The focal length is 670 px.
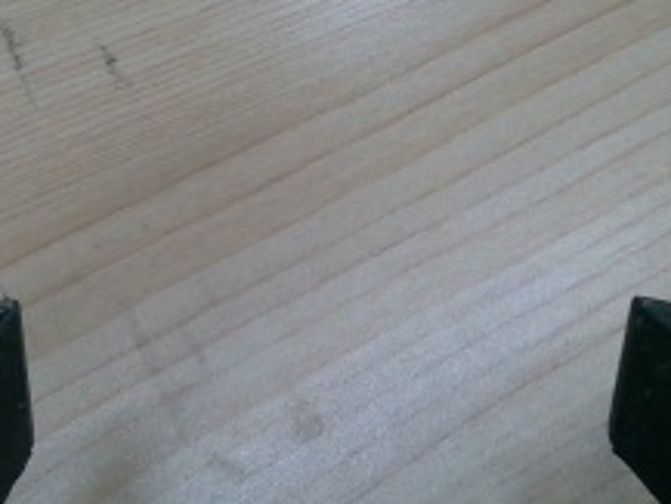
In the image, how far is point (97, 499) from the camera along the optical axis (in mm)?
110

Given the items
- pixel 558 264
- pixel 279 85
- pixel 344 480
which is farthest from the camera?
pixel 279 85

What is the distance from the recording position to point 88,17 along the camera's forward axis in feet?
0.550

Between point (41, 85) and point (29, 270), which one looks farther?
point (41, 85)

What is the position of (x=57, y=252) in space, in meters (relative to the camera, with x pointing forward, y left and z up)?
(0.133, 0.058, 0.000)

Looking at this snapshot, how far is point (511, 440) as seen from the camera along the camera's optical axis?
0.393ft

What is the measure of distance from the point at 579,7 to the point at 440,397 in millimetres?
108

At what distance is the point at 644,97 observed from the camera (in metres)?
0.161

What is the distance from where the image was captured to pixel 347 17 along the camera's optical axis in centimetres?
17.0

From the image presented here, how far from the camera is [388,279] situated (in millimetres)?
134

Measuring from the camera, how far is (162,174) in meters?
0.144

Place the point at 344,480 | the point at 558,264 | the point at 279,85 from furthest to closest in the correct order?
the point at 279,85, the point at 558,264, the point at 344,480

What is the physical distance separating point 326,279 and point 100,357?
0.046 metres

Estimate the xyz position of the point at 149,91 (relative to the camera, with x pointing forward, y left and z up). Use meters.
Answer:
(0.156, 0.044, 0.038)

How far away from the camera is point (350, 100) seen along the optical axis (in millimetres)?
157

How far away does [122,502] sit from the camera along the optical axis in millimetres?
110

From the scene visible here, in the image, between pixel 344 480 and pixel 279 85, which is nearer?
pixel 344 480

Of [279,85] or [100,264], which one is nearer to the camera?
[100,264]

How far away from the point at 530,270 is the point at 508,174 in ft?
0.075

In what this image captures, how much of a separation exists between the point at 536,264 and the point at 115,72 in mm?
105

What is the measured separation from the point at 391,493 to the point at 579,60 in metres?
0.110

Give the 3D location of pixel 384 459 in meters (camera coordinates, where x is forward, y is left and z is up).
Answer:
(0.117, -0.008, -0.036)

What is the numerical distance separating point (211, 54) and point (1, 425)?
4.29 inches
